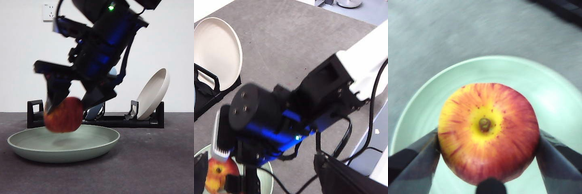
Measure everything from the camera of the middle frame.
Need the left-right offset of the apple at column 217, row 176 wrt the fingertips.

With respect to the gripper tips, the lateral displacement of the apple at column 217, row 176 is 64 mm left.

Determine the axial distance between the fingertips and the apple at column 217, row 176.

Along where the gripper points, the separation between its tips and the apple at column 217, row 176 is 141 mm.

